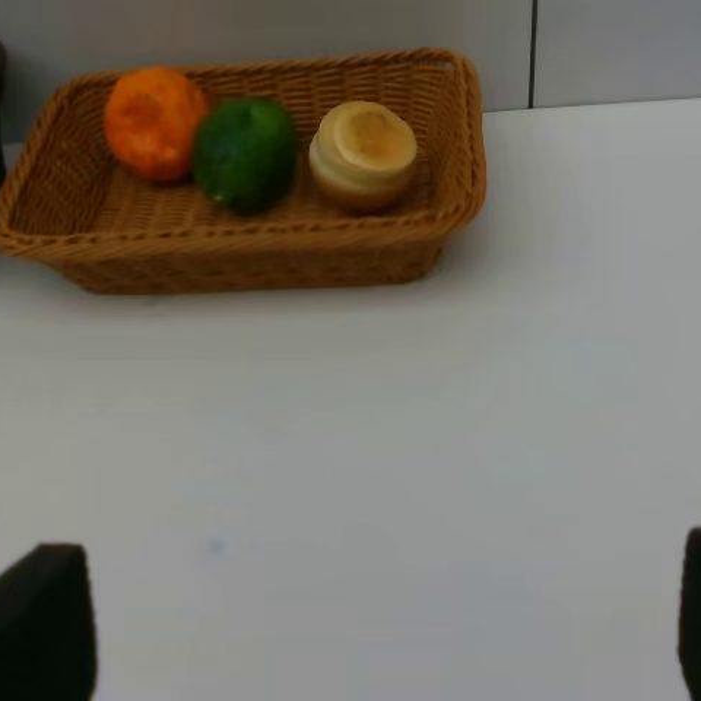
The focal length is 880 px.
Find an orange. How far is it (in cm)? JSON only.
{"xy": [155, 113], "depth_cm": 58.7}
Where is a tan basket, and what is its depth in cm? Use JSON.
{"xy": [121, 234], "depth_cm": 50.1}
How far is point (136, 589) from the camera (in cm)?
42.4
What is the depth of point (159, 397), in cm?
50.8
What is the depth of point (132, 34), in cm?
63.0
